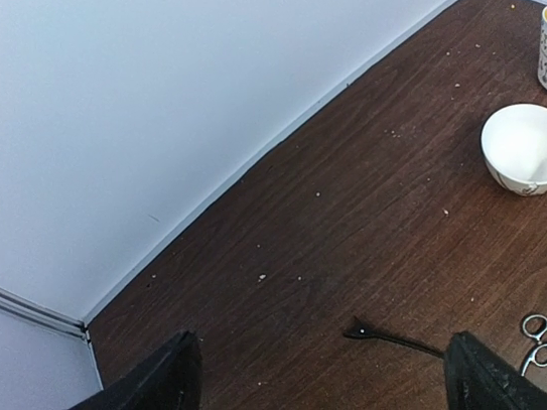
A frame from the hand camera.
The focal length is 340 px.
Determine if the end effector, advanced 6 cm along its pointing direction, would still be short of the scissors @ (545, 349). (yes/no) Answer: yes
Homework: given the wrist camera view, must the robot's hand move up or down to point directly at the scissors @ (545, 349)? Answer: down
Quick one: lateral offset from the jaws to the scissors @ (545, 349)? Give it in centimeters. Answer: right by 23.1 cm
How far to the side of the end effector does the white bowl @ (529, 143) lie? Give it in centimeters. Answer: right by 25.6 cm
